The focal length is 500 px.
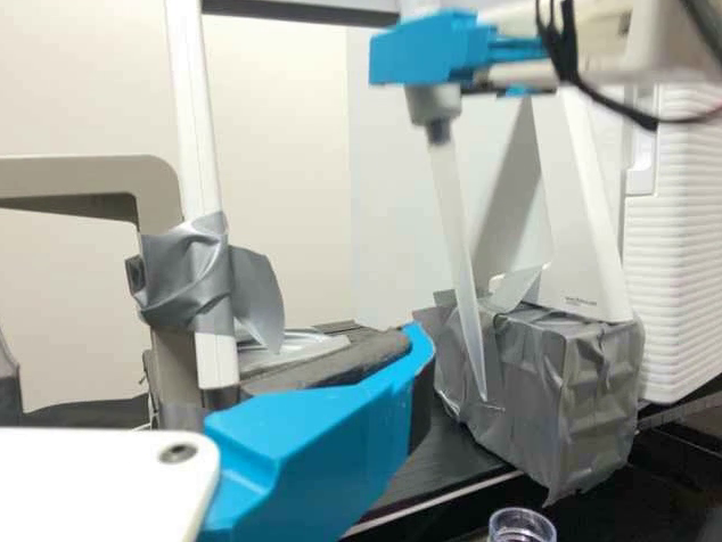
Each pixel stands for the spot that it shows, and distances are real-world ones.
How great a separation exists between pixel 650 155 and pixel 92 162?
375mm

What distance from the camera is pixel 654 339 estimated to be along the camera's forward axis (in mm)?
385

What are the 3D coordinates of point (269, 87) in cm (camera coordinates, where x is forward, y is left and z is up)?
(105.4, 19.3, 38.9)

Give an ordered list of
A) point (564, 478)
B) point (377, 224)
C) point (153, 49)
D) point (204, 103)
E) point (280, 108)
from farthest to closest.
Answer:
point (280, 108), point (153, 49), point (377, 224), point (564, 478), point (204, 103)

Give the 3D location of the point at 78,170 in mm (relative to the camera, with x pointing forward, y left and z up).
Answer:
(247, 139, 50)

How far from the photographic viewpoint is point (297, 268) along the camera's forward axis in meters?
1.11

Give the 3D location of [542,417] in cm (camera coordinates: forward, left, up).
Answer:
(35.4, -12.8, -10.4)

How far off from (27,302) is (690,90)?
3.411 feet

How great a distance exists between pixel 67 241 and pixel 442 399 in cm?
80.0

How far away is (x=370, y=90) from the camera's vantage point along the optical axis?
597 mm

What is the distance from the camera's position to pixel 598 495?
0.63 m

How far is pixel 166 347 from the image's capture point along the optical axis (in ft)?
0.90

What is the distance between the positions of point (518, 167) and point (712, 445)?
1.433ft

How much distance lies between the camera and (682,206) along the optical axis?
1.227 ft

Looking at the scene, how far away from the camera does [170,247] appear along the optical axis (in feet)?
0.85

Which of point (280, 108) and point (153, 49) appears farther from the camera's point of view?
point (280, 108)

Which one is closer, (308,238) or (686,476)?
(686,476)

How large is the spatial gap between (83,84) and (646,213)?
36.03 inches

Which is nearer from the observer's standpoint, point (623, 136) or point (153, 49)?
point (623, 136)

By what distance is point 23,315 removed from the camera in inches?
36.45

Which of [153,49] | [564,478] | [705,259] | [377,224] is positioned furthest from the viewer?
[153,49]

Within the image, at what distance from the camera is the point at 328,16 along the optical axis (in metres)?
0.33

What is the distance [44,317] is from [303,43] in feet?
2.47
